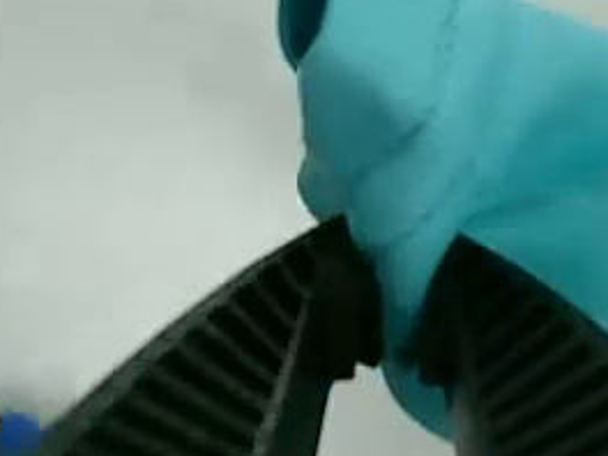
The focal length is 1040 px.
> From the camera's viewpoint, is the spot at pixel column 19, row 371 closer in than the spot at pixel column 464, row 332? Return a boolean.
false
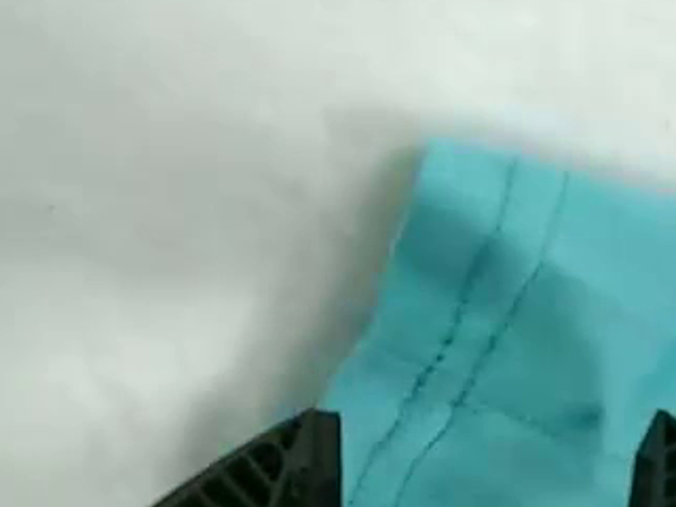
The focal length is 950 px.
> From the camera's viewpoint, is the spot at pixel column 550, row 383 closer in than the spot at pixel column 674, row 470? Return a boolean.
false
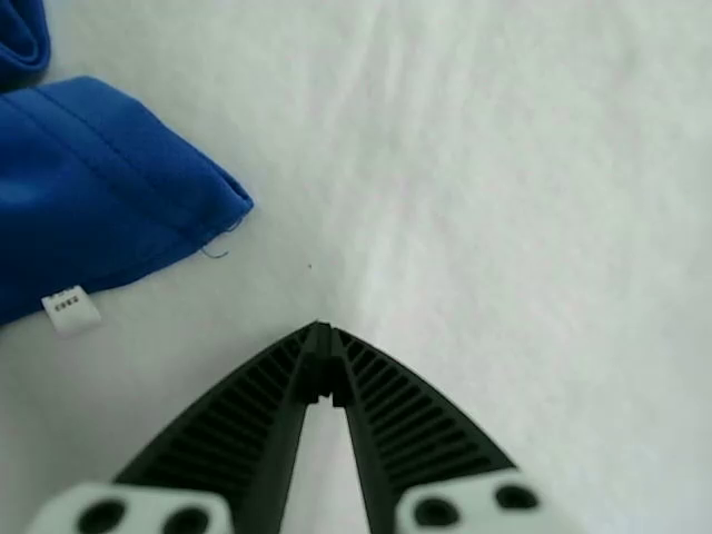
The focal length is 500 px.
> From the camera's viewpoint, is the spot at pixel column 12, row 465 closer in than the spot at pixel column 636, row 176? Return a boolean.
false
